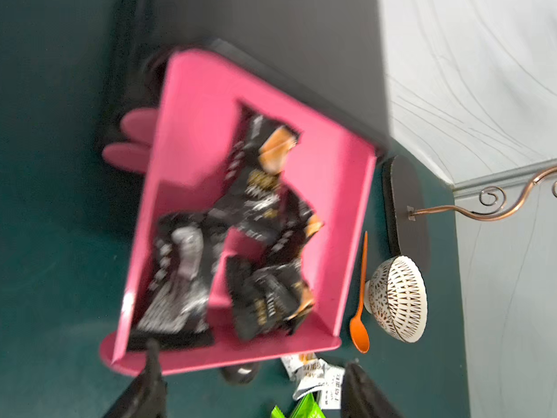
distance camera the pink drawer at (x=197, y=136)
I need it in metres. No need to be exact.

About 0.19 m.

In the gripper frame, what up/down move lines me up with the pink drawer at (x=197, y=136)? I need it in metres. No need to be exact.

0.04 m up.

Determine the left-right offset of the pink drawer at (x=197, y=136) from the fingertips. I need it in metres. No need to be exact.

0.04 m left.

